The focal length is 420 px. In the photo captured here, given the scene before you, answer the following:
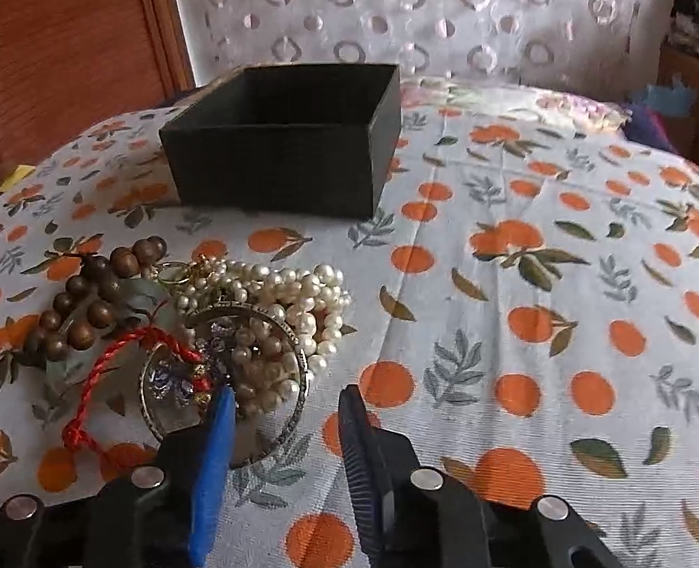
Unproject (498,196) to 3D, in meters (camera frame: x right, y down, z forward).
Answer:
(0.095, -0.054, 0.251)

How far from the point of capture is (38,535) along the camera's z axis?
0.049m

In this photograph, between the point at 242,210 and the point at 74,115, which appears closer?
the point at 242,210

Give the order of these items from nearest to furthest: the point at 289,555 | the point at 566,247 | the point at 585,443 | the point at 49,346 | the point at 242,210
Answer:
1. the point at 289,555
2. the point at 585,443
3. the point at 49,346
4. the point at 566,247
5. the point at 242,210

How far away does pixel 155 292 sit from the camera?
0.186 metres

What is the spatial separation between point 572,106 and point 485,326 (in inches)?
49.04

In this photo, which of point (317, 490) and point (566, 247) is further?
point (566, 247)

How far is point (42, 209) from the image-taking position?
0.286m

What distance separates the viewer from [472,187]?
0.849 feet

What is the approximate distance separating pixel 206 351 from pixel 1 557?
0.118m

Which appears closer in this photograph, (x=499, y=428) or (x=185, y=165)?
(x=499, y=428)

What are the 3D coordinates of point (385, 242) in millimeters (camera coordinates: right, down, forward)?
(19, -22, 223)

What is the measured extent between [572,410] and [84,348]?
213 millimetres

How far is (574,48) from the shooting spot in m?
1.583

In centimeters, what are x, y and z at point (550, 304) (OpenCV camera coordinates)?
(9.6, 0.9, 18.6)

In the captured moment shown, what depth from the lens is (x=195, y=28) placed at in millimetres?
1910

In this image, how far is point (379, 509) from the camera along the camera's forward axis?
0.071 meters

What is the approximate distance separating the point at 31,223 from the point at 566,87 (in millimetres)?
2185

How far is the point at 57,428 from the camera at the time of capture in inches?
5.66

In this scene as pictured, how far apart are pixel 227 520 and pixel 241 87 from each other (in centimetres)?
30.1

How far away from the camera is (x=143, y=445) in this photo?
0.141 m

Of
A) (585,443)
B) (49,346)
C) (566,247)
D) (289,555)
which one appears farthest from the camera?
(566,247)

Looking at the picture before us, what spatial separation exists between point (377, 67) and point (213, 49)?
2.179m
